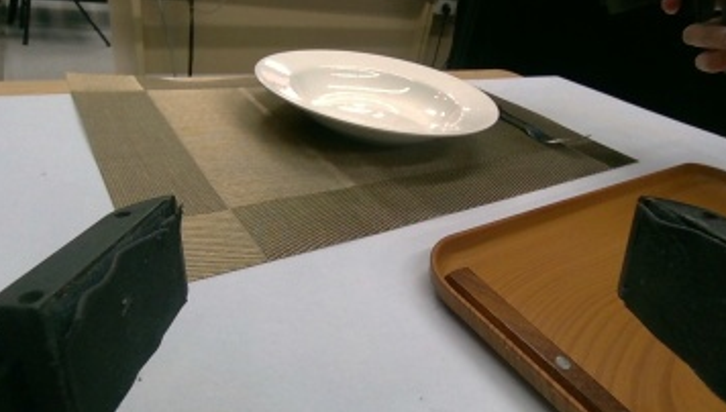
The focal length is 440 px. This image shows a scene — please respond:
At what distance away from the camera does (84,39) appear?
2765 millimetres

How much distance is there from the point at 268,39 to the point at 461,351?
161.4 centimetres

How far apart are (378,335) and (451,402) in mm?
40

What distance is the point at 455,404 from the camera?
0.554 ft

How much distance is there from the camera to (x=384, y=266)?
9.21 inches

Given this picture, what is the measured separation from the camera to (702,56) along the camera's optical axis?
40.2 centimetres

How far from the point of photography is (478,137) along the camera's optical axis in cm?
42.8

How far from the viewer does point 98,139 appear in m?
0.29

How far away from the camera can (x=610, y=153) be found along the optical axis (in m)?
0.45

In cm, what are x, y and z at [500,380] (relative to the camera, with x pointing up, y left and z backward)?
(-7.2, -5.6, -18.3)

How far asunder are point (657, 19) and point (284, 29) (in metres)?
1.16

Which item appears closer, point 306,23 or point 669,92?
point 669,92

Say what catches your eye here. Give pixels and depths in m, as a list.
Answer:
- plate (378, 90): 0.456 m
- white tabletop (331, 347): 0.182 m
- knife handle (555, 362): 0.177 m

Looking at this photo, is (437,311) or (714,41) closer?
(437,311)

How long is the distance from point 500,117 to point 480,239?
0.900 ft

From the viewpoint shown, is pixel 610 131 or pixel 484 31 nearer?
pixel 610 131

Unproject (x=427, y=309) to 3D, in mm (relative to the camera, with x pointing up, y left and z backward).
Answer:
(-49, -30, -211)

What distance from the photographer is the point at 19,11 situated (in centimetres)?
284.2
